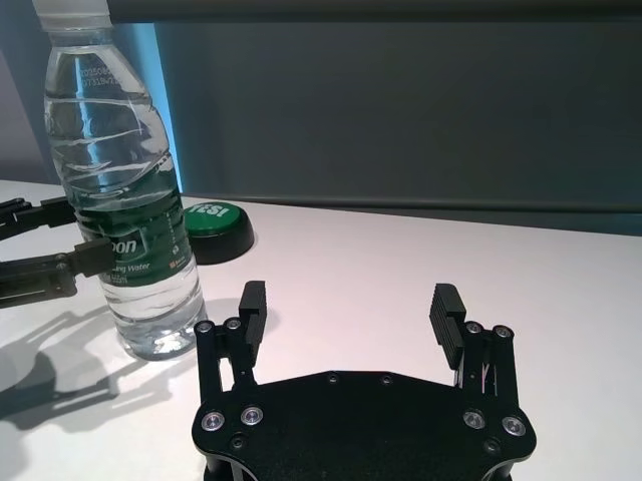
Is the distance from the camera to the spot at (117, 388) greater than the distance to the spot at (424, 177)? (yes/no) No.
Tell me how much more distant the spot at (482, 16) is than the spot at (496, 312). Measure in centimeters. 26.9
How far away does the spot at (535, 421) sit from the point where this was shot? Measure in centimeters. 23.5
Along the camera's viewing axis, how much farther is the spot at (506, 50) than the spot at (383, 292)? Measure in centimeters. 35.9
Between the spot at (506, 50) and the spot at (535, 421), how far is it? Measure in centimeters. 68.4
